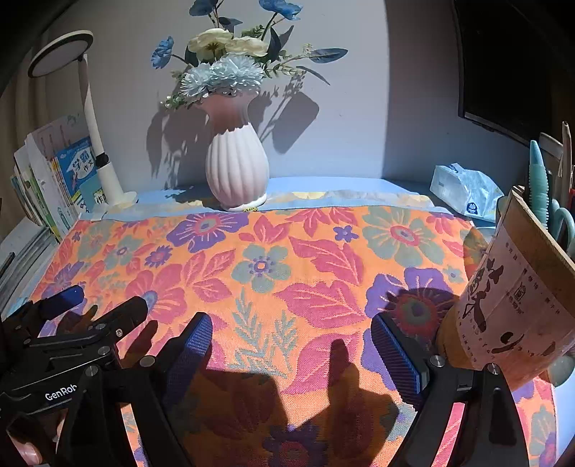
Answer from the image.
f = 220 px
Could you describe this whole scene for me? A desk or table covered with a bright orange floral cloth stands against a pale wall, with black gripper parts reaching in from the bottom. At the back are a lamp, some books and a vase of blue and cream flowers. On the right are a dark screen, a soft plastic packet and a tilted holder with pens and other items in it.
What's the camera-distance offset of the tissue pack at 463,190 beyond point 292,389, in millimeters? Leave out the unit. 115
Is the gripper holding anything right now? No, nothing
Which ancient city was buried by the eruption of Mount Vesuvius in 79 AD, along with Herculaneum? Pompeii
How far are point 292,389 and point 389,334 from each other, in millimeters? Leave out the unit. 76
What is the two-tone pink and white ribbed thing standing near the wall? A vase
